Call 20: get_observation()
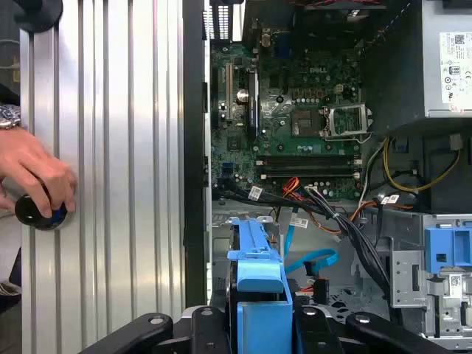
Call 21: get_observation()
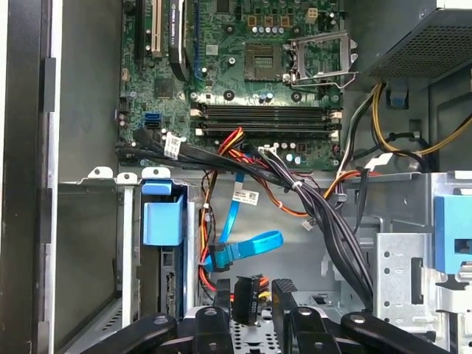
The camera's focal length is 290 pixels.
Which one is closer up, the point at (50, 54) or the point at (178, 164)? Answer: point at (50, 54)
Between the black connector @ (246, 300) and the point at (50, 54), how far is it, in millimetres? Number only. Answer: 180
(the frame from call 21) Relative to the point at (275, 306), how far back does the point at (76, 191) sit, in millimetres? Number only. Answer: 95
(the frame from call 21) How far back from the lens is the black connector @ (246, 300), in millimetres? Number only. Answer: 158
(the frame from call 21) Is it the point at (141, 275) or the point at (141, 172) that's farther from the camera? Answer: point at (141, 172)
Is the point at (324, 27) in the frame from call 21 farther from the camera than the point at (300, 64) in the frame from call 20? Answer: Nope.
